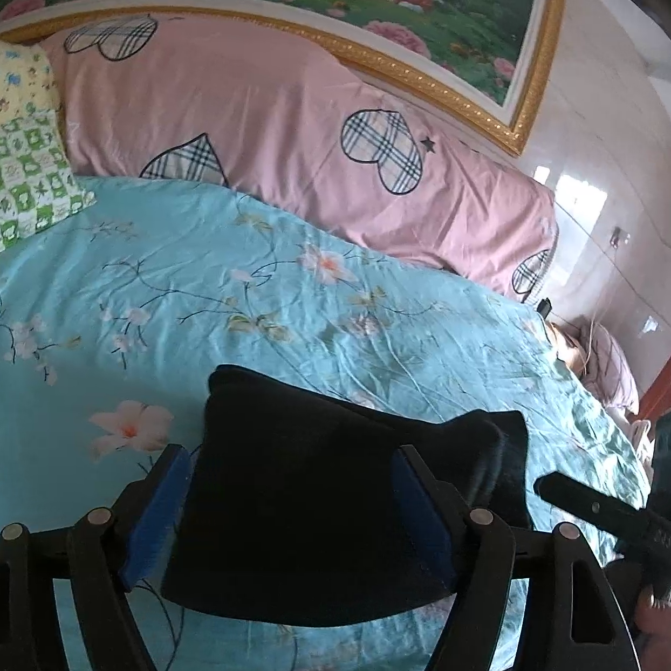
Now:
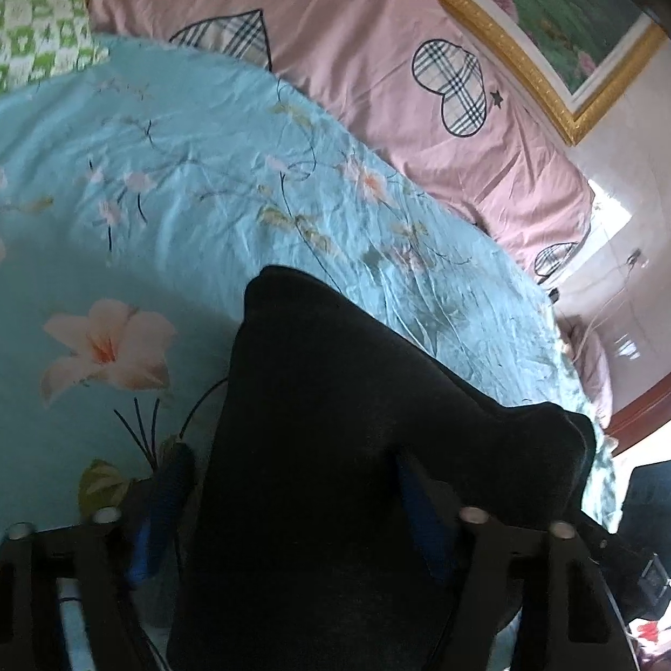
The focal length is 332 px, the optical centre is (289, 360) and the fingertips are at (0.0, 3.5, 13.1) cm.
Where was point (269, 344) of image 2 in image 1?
[220, 414]
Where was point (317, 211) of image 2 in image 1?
[277, 307]
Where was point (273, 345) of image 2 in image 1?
[222, 414]
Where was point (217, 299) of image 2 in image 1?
[200, 391]
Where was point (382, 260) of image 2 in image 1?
[337, 333]
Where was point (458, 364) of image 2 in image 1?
[412, 402]
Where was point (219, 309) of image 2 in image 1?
[201, 398]
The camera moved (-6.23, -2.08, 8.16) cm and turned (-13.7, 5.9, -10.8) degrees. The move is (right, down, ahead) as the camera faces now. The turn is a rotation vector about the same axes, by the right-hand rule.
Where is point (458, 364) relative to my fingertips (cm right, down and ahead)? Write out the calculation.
In image 1: (412, 402)
Lens distortion: too large to triangulate
Estimated depth ≈ 28.5 cm
Right of the camera ≈ 15.9 cm
Down from the camera ≈ 0.4 cm
From the fingertips = (right, down, depth) − fingertips = (15.9, 0.4, 28.5) − (0.0, 3.5, 13.1) = (15.9, -3.1, 15.4) cm
Is that point where the fingertips would close? no
